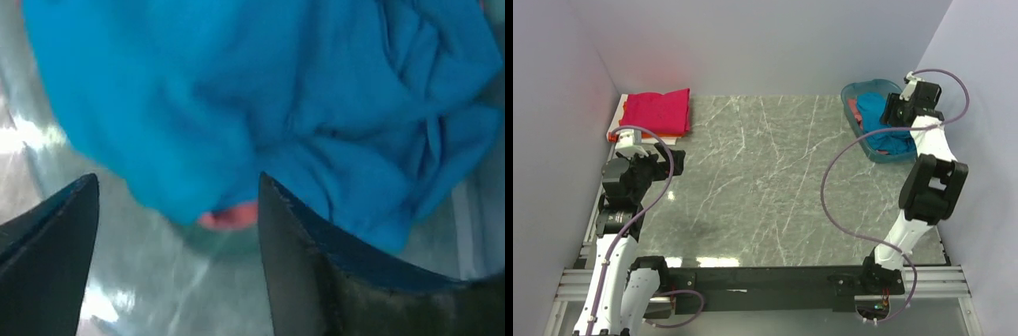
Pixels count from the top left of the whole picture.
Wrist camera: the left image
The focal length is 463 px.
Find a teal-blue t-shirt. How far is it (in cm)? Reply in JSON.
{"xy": [219, 50], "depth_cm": 18.0}
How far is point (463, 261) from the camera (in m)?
0.277
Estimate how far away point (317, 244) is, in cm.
8.8
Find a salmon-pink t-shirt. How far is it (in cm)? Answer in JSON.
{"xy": [221, 217], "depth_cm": 26.7}
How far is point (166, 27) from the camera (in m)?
0.179
